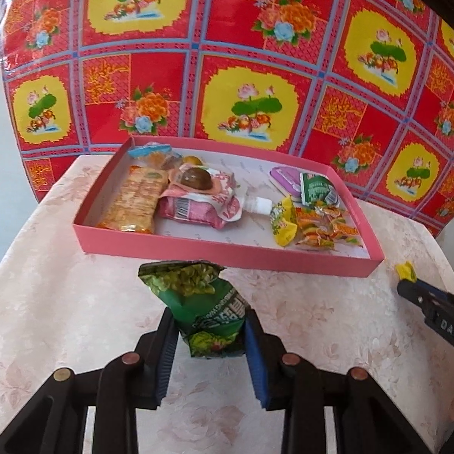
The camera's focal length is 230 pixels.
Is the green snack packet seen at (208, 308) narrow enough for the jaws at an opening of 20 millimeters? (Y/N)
N.

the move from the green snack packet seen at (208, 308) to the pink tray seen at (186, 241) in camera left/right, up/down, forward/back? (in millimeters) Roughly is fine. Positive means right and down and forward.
[-15, -33, +58]

